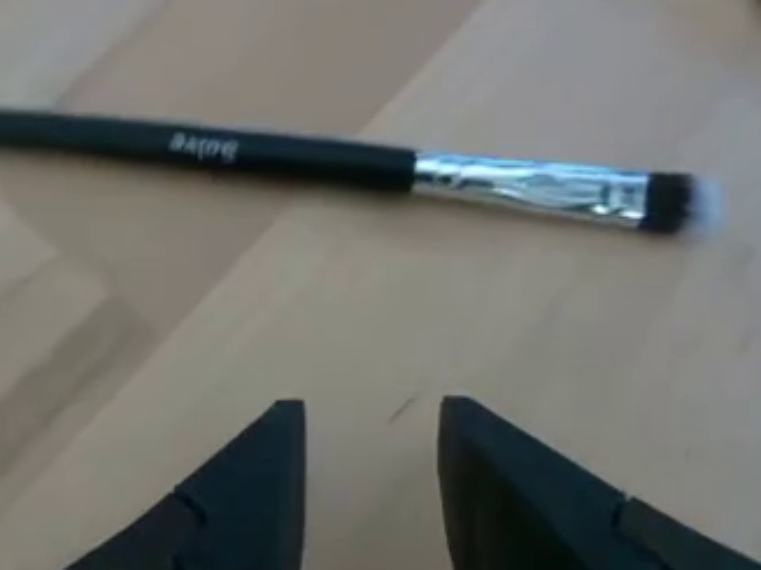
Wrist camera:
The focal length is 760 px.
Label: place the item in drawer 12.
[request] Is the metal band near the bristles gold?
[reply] No, it's silver.
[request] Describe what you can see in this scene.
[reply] A makeup brush with a dark handle and a shiny metal collar lies on a light wooden surface. Its bristles are dark with pale tips and point to the right. Two dark gripper jaws stick up from the bottom edge of the view.
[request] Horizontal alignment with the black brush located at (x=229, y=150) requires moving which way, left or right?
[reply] left
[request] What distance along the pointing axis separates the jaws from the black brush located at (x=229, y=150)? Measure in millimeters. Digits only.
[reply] 38
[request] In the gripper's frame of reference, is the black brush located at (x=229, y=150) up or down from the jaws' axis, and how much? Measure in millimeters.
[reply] 36 up
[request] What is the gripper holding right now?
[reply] Nothing, the jaws are empty.
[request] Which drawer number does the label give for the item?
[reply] Drawer 12.
